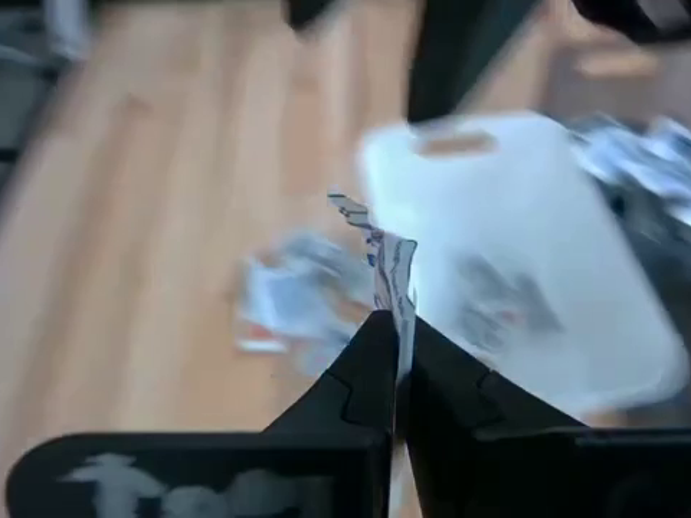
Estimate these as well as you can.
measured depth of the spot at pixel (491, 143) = 33.3 centimetres
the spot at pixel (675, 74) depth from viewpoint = 38.0 centimetres
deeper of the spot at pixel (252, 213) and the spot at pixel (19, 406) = the spot at pixel (252, 213)
